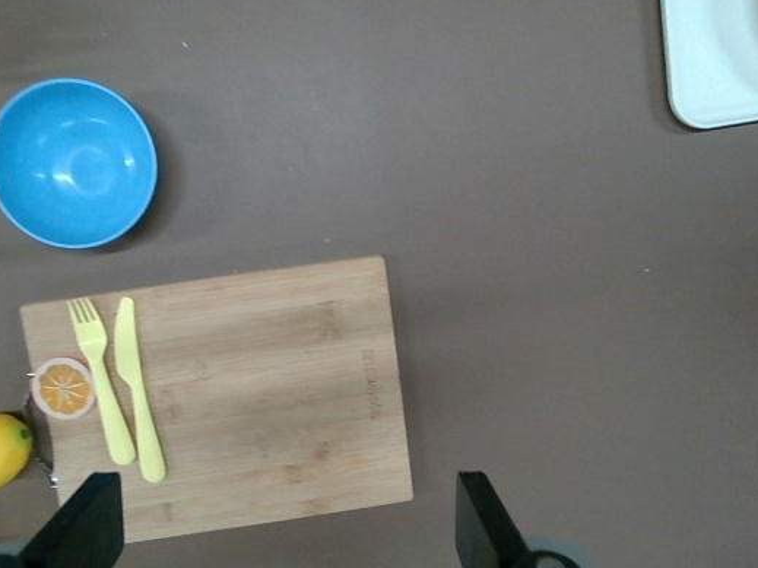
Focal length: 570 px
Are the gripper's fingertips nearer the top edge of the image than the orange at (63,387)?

no

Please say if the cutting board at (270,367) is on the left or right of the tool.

left

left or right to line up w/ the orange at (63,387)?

left

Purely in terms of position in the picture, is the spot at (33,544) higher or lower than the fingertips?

lower

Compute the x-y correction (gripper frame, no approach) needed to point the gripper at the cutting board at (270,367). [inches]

1.6 inches left and 2.2 inches down

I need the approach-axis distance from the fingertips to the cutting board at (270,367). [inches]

13.8 inches

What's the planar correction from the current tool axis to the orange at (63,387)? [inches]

8.9 inches left and 2.9 inches down

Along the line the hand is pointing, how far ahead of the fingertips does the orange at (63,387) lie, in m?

0.336 meters

